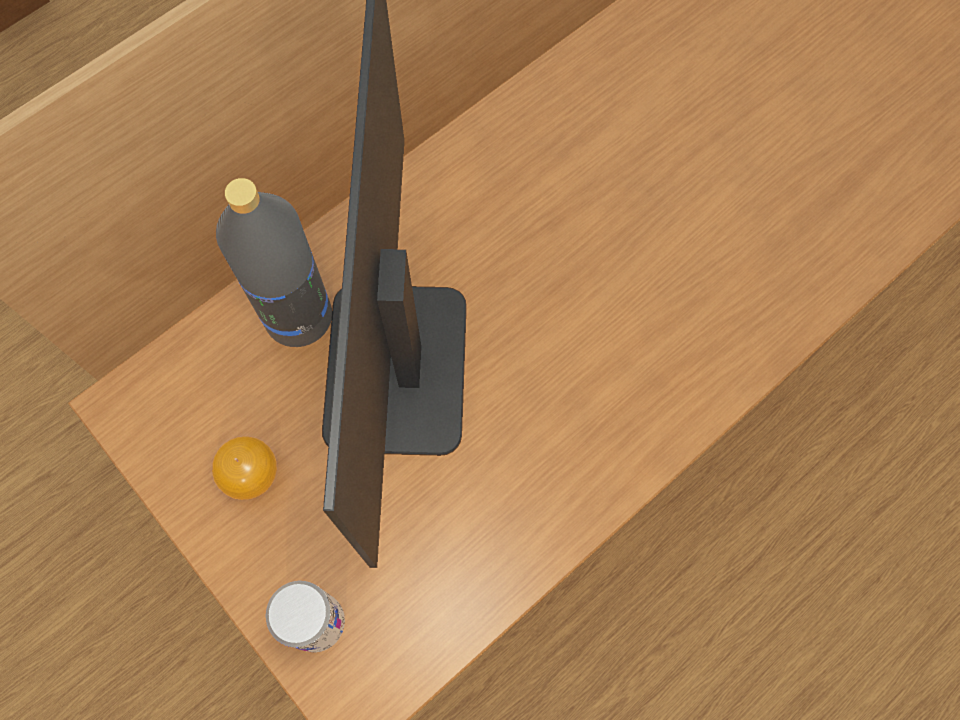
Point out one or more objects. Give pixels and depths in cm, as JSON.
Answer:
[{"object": "monitor", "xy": [384, 322], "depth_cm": 96.2}]

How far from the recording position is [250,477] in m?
1.073

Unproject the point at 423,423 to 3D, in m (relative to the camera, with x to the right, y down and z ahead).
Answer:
(-0.069, 0.077, 1.148)

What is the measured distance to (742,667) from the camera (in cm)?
178.9

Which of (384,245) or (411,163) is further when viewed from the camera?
(411,163)

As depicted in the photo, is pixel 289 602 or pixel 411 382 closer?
pixel 289 602

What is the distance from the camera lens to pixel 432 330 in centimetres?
118.9

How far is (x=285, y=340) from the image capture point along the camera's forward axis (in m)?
1.172

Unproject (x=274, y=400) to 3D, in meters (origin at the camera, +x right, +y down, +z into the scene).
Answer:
(-0.254, 0.050, 1.168)

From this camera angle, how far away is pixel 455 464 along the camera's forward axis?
1.142m

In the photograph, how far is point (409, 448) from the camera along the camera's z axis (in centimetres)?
113.8

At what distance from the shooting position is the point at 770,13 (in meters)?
1.367

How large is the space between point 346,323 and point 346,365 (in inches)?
1.31

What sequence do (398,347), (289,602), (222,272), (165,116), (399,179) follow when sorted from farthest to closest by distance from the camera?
(222,272)
(165,116)
(399,179)
(398,347)
(289,602)

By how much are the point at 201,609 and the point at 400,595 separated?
882 millimetres

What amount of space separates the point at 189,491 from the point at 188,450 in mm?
51

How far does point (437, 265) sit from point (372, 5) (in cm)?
43.7

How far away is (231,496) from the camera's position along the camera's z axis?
3.569 ft
